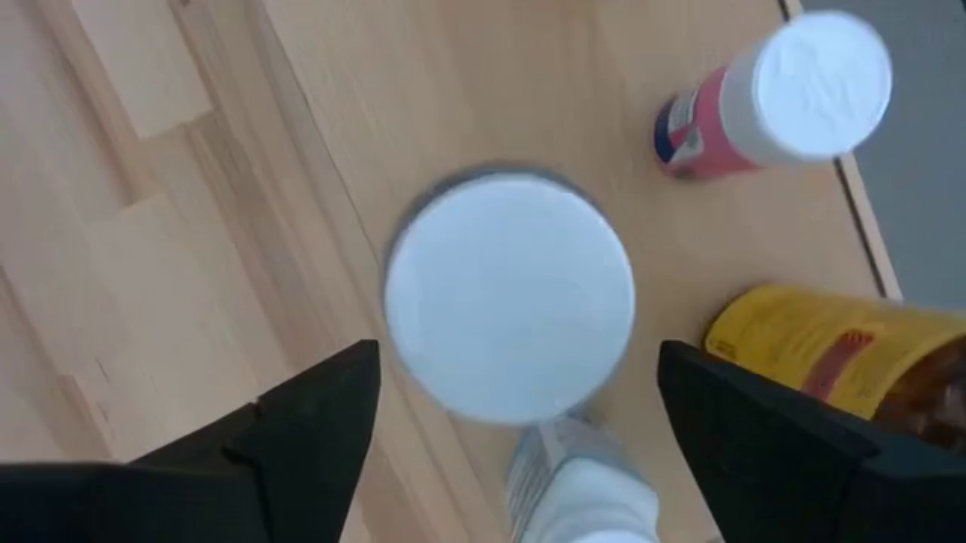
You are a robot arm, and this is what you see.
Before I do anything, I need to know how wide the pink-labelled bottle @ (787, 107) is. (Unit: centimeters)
3.6 cm
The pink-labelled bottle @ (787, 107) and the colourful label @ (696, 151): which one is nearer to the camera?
The pink-labelled bottle
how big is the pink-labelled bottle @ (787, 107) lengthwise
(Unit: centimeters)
7.6 cm
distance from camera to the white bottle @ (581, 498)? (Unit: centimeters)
15.0 cm
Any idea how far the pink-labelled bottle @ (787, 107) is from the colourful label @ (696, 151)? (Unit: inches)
1.6 in
